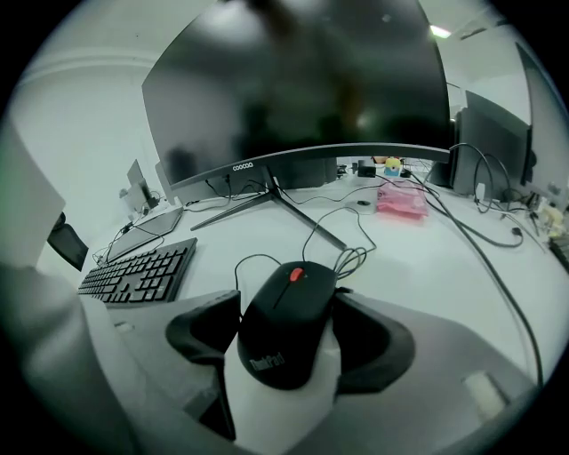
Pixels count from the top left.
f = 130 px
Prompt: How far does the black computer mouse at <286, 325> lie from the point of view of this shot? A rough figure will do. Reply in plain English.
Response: It's roughly 82 mm from the lens.

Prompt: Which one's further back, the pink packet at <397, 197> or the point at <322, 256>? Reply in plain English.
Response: I'd go with the pink packet at <397, 197>.

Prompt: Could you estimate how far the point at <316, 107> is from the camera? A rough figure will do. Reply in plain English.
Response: Estimated at 131 mm.

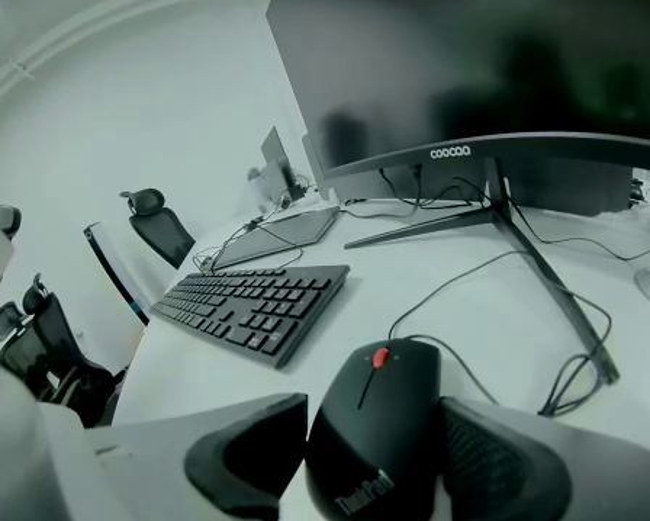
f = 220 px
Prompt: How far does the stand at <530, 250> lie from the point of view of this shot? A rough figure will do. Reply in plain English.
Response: It's roughly 140 mm from the lens.

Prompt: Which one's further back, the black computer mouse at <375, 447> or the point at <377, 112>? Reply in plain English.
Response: I'd go with the point at <377, 112>.

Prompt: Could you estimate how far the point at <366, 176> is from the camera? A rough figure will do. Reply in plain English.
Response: Estimated at 560 mm.

